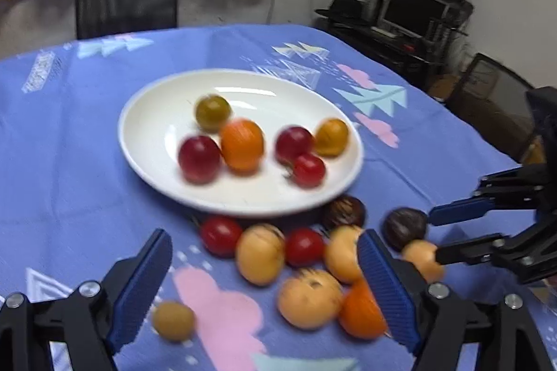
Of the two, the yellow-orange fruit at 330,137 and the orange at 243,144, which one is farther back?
the yellow-orange fruit
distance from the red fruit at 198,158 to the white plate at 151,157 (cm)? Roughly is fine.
6 centimetres
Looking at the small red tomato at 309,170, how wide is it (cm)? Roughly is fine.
3 centimetres
